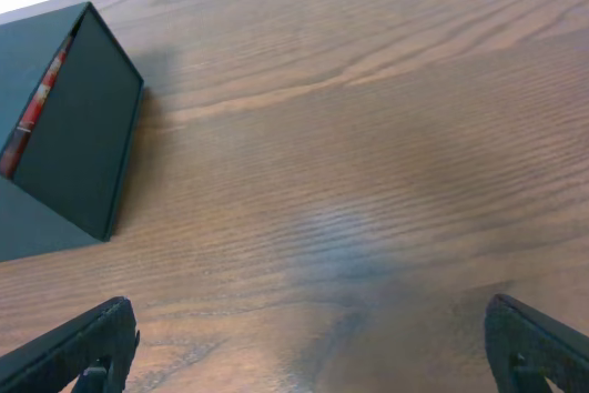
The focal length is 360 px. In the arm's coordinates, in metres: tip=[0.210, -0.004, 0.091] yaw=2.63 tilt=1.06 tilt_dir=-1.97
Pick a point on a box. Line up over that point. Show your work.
Box: at (37, 210)
Going straight down, the gripper lands at: (345, 380)
Offset right in the picture ≈ -0.168 m
Offset up in the picture ≈ 0.083 m
Picture right, in the arm's axes = (cos(yaw), sin(yaw)) = (cos(2.63), sin(2.63)) = (-0.872, 0.490)
Picture up, in the arm's axes = (-sin(yaw), cos(yaw)) = (-0.490, -0.872)
Move = offset right × picture right + offset up × picture up = -0.168 × (-0.872, 0.490) + 0.083 × (-0.490, -0.872) = (0.106, -0.155) m
Target = tip + move = (0.210, -0.004) + (0.106, -0.155) = (0.316, -0.159) m
Distance to move = √(0.106² + (-0.155)²) = 0.188 m
Lined up to begin with (within 0.02 m)? 0.188 ≥ 0.02, so no
